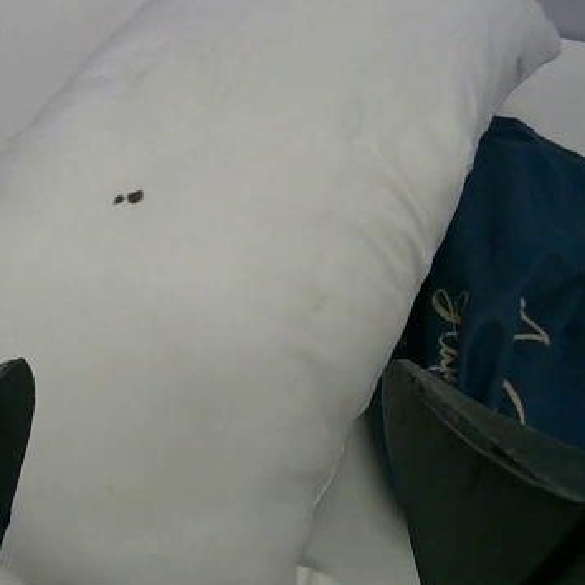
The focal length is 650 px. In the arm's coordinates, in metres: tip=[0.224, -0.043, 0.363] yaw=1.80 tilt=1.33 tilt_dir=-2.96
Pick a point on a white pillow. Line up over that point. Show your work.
White pillow: pixel (200, 243)
Where the gripper would land: (153, 493)
Error right in the picture ≈ 0.015 m
Error up in the picture ≈ 0.128 m
Picture right, in the arm's axes = (cos(yaw), sin(yaw)) = (cos(1.80), sin(1.80)) = (-0.227, 0.974)
Picture up, in the arm's axes = (-sin(yaw), cos(yaw)) = (-0.974, -0.227)
Move = error right × picture right + error up × picture up = 0.015 × (-0.227, 0.974) + 0.128 × (-0.974, -0.227) = (-0.128, -0.014) m
New position = tip + move = (0.224, -0.043) + (-0.128, -0.014) = (0.096, -0.057) m
Length of the move = √((-0.128)² + (-0.014)²) = 0.129 m
Lined up before the move (within 0.02 m)? 0.129 ≥ 0.02, so no
